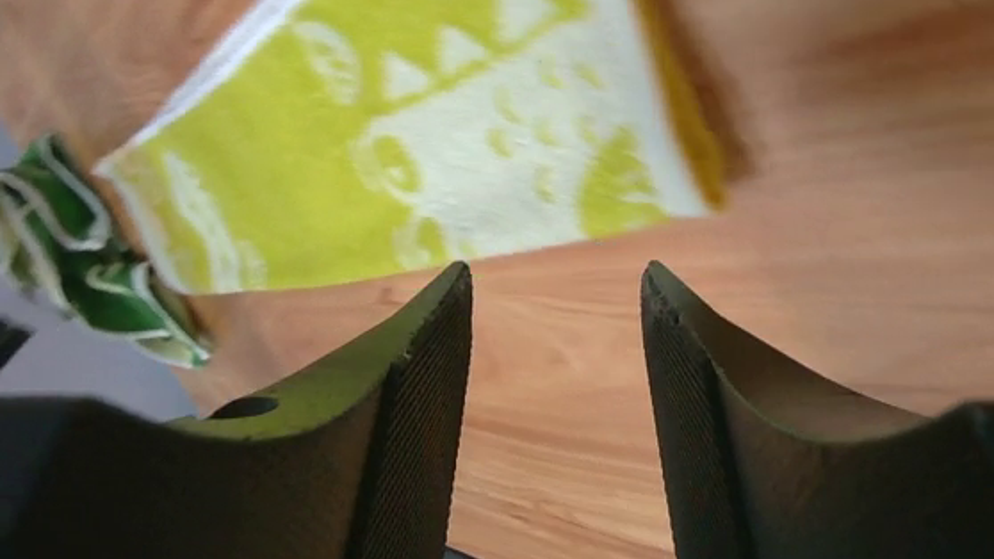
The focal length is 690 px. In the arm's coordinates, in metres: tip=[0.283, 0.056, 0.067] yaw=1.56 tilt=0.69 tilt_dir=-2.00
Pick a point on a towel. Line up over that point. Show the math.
Towel: pixel (453, 86)
Going straight down, the gripper lands at: (663, 185)
Offset right in the picture ~ -0.081 m
Offset up in the picture ~ 0.002 m
Picture right, in the arm's axes = (cos(yaw), sin(yaw)) = (cos(1.56), sin(1.56)) = (0.011, 1.000)
Picture up, in the arm's axes = (-sin(yaw), cos(yaw)) = (-1.000, 0.011)
Move = offset right * picture right + offset up * picture up = -0.081 * (0.011, 1.000) + 0.002 * (-1.000, 0.011) = (-0.003, -0.081) m
Target = tip + move = (0.283, 0.056) + (-0.003, -0.081) = (0.280, -0.025) m
Distance to move = sqrt((-0.003)**2 + (-0.081)**2) = 0.081 m
Already lined up (within 0.02 m)? 0.081 >= 0.02, so no
